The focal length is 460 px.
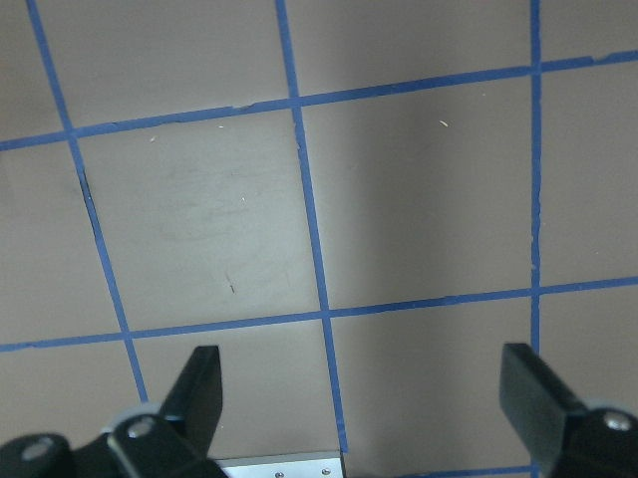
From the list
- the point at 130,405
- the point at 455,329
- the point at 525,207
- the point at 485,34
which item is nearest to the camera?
the point at 485,34

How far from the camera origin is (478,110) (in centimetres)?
47.2

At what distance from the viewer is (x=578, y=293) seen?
515 mm

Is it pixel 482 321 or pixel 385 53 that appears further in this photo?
pixel 482 321

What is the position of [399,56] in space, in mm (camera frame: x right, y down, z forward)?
(77, -184, 461)

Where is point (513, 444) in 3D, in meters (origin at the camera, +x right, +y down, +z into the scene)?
(0.236, 0.250, 0.566)

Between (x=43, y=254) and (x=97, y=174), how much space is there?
0.381ft

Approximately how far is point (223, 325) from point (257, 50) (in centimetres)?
30.3

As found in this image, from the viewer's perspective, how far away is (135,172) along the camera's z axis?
497 mm

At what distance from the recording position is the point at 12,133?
19.30 inches

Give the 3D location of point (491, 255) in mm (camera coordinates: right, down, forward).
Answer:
(187, 16, 507)

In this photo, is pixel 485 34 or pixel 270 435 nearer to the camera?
pixel 485 34

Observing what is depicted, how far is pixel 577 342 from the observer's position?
529 millimetres

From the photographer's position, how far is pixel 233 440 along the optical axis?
1.889 ft

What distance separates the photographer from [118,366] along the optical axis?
0.556m

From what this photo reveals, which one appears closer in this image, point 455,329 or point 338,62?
point 338,62

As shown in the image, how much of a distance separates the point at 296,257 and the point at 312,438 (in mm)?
234

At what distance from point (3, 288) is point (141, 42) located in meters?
0.324

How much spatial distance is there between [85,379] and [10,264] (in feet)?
0.530

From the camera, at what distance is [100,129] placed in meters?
0.487

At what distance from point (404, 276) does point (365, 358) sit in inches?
4.34

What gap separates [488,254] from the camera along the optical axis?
507mm

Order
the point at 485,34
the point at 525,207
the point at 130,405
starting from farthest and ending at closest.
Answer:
the point at 130,405, the point at 525,207, the point at 485,34
